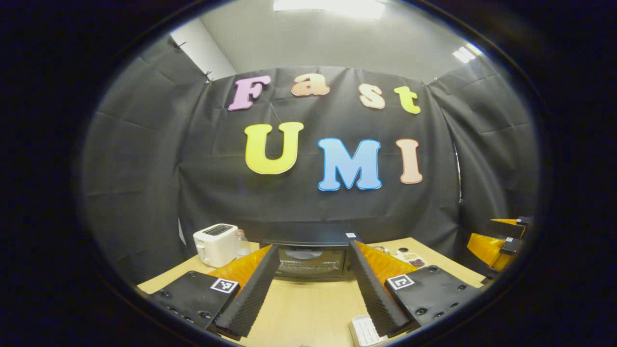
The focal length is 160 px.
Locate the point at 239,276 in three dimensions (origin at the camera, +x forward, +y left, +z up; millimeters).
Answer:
(78, 48, -79)

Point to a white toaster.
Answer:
(215, 243)

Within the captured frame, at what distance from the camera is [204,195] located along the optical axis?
82.1 centimetres

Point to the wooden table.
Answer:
[308, 308]

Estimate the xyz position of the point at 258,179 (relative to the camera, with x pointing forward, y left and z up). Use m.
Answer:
(0.841, 0.283, -0.012)

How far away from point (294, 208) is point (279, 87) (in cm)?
92.1

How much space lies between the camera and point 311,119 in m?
0.88

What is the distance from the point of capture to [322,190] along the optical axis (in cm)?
84.3

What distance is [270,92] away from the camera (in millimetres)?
899

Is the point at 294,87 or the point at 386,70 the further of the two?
the point at 386,70

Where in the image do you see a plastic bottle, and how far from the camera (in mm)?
(241, 242), 471 mm

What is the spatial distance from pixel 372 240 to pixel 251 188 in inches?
31.88

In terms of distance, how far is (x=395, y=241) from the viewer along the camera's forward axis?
76.5cm

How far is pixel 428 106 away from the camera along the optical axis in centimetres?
84.8

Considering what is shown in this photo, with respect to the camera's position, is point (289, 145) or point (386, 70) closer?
point (289, 145)

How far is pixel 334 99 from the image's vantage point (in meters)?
0.88

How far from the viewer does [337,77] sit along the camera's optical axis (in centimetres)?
89.3

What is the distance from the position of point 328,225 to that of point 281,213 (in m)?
0.31

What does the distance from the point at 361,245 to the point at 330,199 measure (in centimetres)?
71.2

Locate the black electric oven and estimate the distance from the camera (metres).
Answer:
(311, 257), 0.443 metres

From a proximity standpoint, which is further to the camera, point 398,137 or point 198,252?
point 398,137
